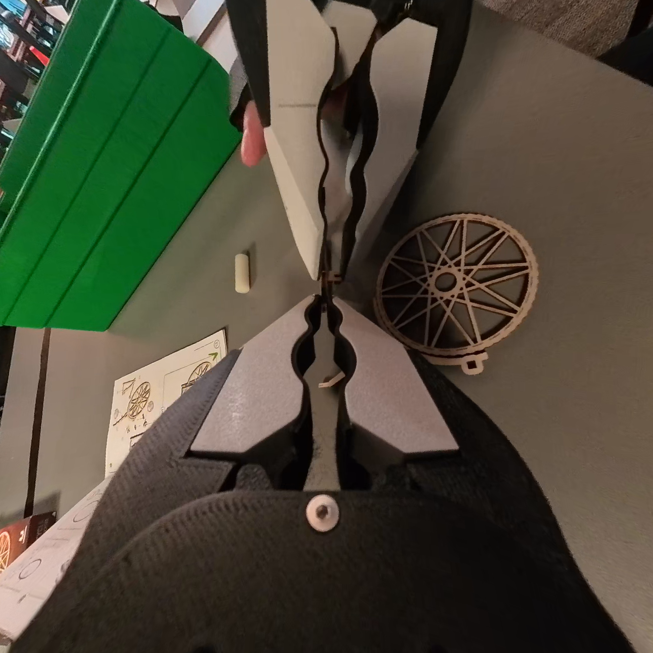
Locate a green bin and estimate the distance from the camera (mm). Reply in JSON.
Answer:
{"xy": [106, 177], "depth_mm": 210}

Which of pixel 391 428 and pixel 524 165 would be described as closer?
pixel 391 428

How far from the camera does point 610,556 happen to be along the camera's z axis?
0.084m

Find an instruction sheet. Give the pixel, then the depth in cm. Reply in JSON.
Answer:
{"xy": [166, 388], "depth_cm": 22.4}

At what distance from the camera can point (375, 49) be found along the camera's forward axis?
10.4 centimetres

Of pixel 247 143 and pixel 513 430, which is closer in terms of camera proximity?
pixel 513 430

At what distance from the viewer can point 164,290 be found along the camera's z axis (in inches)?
10.32

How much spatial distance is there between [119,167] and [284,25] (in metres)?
0.184

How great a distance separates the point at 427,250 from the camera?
135 millimetres

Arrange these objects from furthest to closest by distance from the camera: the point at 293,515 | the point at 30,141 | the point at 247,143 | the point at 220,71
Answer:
the point at 30,141 > the point at 220,71 > the point at 247,143 > the point at 293,515

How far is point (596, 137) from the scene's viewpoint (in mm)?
109

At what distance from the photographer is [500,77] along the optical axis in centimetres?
13.5

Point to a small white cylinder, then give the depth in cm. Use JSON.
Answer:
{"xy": [242, 272], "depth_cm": 19.6}

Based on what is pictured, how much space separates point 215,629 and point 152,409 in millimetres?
229

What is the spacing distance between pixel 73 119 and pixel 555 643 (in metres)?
0.301

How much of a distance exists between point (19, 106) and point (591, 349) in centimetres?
502.7

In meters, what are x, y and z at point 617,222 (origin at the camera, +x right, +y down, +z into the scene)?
(0.106, -0.038, 0.100)

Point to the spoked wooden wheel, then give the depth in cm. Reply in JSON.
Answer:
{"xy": [455, 286], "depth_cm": 12.2}

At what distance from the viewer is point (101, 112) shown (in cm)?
18.4

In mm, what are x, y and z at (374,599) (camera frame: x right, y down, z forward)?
(7, 40, 41)

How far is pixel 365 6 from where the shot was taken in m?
0.108
